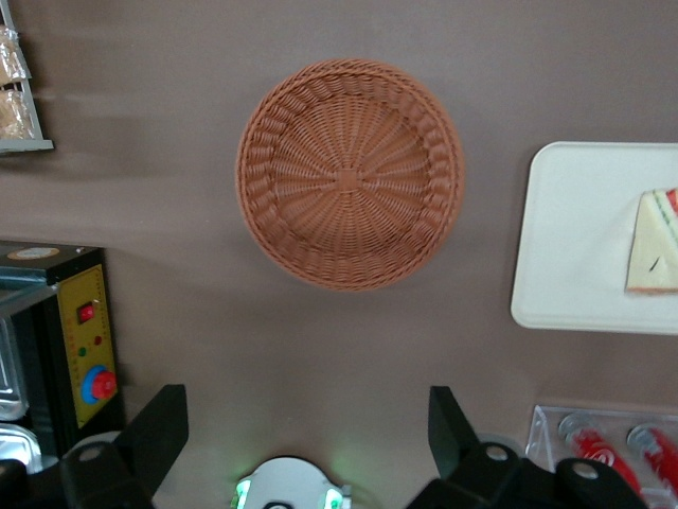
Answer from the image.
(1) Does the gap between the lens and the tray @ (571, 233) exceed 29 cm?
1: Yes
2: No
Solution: 1
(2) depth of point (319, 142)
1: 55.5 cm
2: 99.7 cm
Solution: 1
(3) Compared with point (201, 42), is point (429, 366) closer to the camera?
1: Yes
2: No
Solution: 2
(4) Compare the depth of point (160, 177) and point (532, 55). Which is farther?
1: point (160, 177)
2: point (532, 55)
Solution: 1
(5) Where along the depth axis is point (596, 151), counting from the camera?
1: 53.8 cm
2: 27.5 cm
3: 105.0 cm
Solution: 1
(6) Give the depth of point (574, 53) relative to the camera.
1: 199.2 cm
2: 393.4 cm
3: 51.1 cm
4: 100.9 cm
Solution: 3
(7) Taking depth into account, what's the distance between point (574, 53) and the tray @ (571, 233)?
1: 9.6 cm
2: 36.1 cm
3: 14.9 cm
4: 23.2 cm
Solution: 4
